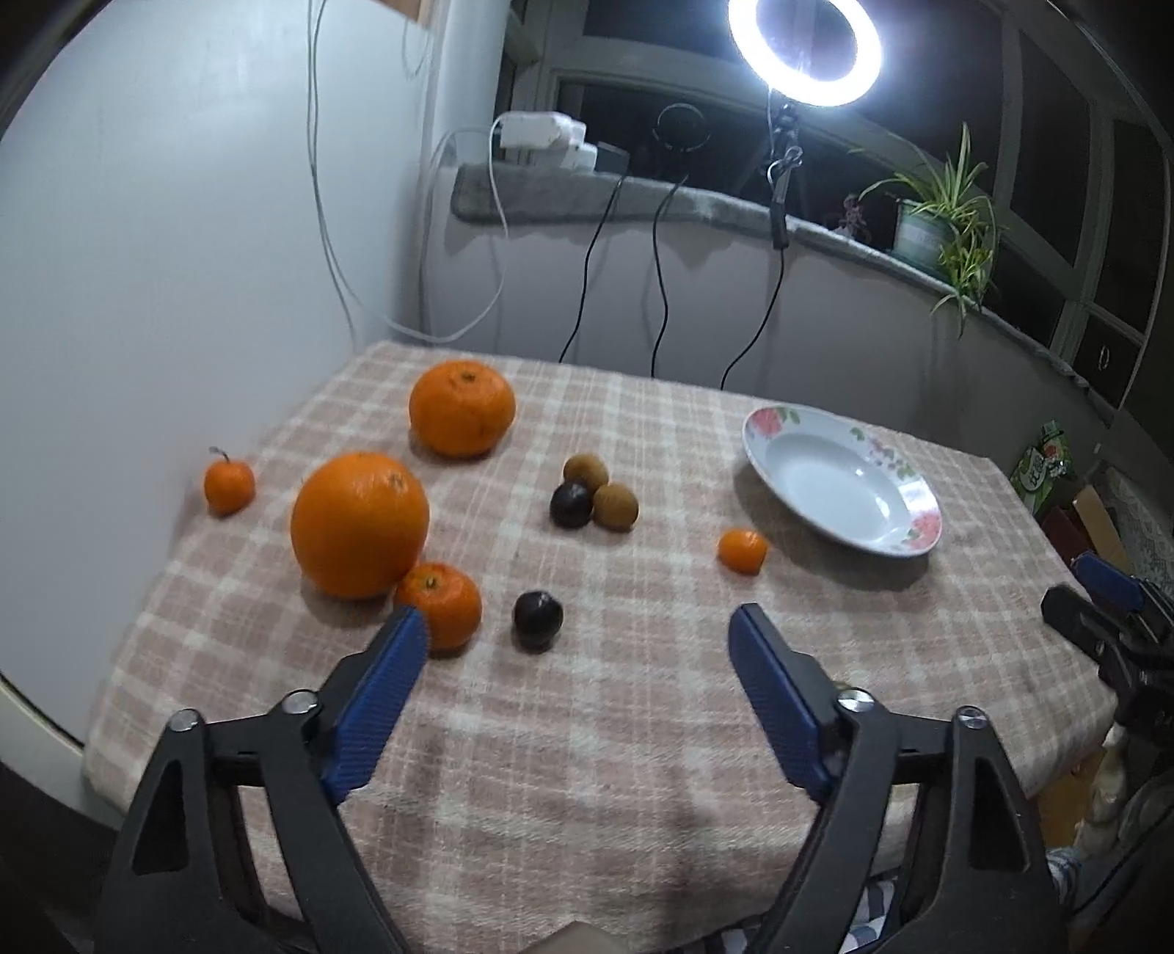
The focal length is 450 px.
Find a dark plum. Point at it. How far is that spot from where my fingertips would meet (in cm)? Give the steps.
Where the fingertips would meet: at (577, 605), depth ≈ 13.1 cm
Dark plum: at (538, 620), depth ≈ 18.7 cm
Ahead = object depth − fingertip depth = 18.7 − 13.1 = 5.6 cm
Right of the fingertips ≈ -1.7 cm
Down from the fingertips ≈ 2.2 cm
Total distance = √(ahead² + right² + down²) = √(5.6² + (-1.7)² + 2.2²) = 6.3 cm
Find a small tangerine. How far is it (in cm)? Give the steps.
Pixel: (743, 550)
Edge pixels: (734, 573), (748, 529)
Size in the image = √((748 − 734)² + (573 − 529)²) = 46 px
Actual size ≈ 2.6 cm
Distance from the camera = focal length × actual size / size in the image = 450 × 2.6 / 46 = 25.4 cm
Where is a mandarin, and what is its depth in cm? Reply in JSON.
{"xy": [441, 605], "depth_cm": 17.4}
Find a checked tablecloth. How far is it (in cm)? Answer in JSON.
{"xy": [624, 735], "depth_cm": 16.4}
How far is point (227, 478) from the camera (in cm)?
21.6
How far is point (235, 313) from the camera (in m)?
0.23
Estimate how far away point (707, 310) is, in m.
0.55
